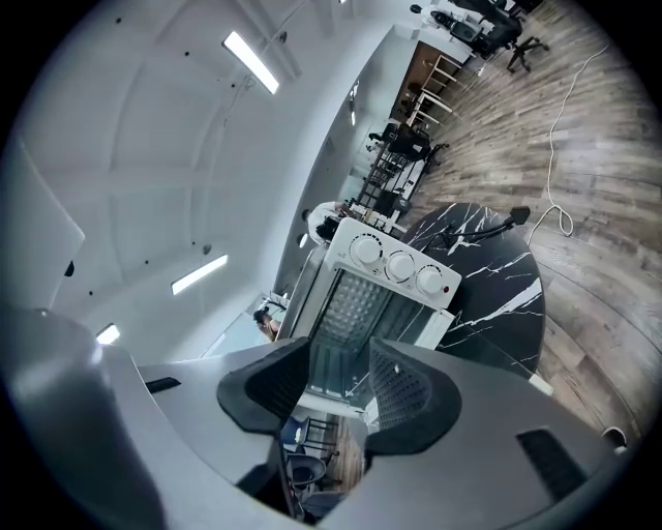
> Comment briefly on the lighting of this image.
Cool, bright overhead lighting
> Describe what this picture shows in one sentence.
A fisheye view from a gripper with two dark textured fingers shows a white toaster oven with three knobs on a round black marble-patterned table, in a large room with a wood-look floor, desks, office chairs and people in the background.
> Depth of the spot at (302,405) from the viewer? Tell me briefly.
That's 0.29m.
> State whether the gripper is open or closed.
Open
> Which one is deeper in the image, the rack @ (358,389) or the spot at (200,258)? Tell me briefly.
Farther: the spot at (200,258)
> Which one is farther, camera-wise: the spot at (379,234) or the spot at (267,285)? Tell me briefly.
That would be the spot at (267,285).
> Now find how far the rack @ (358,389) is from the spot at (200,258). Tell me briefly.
Close to 3.76m.
